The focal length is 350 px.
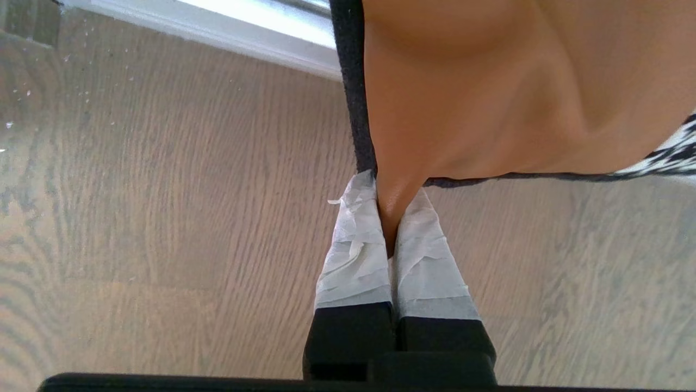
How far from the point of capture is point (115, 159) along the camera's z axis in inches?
11.57

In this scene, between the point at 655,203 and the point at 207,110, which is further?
the point at 655,203

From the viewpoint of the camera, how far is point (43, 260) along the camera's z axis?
300 mm

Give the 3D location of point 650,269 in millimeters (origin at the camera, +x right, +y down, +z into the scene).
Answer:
(399, 91, 471)

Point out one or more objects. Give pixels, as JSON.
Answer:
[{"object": "cushion", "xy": [489, 81]}]

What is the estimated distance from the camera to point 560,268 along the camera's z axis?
1.430ft

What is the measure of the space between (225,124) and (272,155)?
4.8 cm

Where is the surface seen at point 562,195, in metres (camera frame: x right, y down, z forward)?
(0.248, -0.006, 0.414)

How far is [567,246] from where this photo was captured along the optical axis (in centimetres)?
43.1

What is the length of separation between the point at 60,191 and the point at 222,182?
12.6 centimetres

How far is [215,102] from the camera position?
11.91 inches

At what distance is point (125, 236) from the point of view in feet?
1.020

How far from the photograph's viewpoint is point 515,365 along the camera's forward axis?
455mm

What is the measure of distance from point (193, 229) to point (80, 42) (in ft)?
0.550

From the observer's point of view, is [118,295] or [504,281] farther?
[504,281]

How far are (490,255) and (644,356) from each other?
1.057ft

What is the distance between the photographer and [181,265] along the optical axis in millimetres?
330
